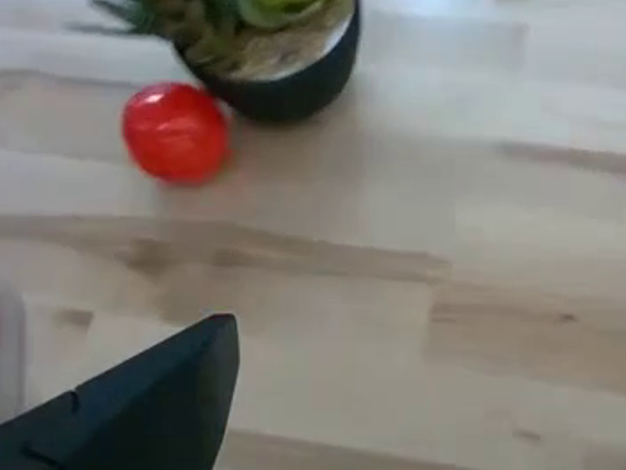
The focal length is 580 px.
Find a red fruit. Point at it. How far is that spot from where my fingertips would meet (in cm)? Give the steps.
Where the fingertips would meet: pixel (452, 340), depth ≈ 10.9 cm
Red fruit: pixel (175, 127), depth ≈ 29.8 cm
Forward = object depth - fingertip depth = 29.8 - 10.9 = 18.9 cm
Right of the fingertips ≈ -12.5 cm
Down from the fingertips ≈ -7.7 cm
Straight-line distance = √(forward² + right² + down²) = √(18.9² + (-12.5)² + (-7.7)²) = 23.9 cm
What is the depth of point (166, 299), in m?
0.301
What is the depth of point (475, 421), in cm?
27.0
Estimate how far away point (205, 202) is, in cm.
32.4
